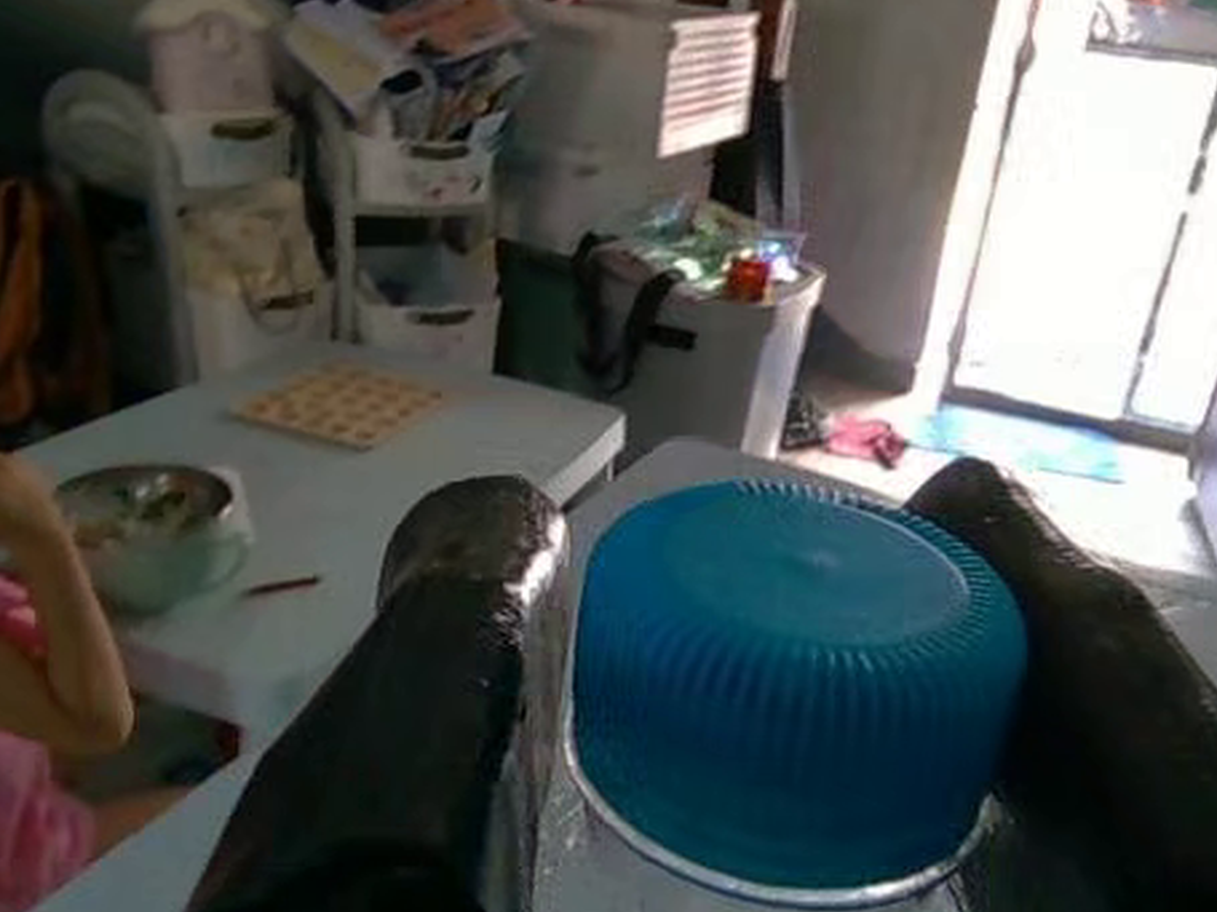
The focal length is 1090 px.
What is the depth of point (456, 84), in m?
1.50
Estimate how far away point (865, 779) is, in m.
0.07
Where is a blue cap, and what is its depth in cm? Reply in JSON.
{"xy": [803, 656], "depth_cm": 6.6}
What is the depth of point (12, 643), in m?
0.71
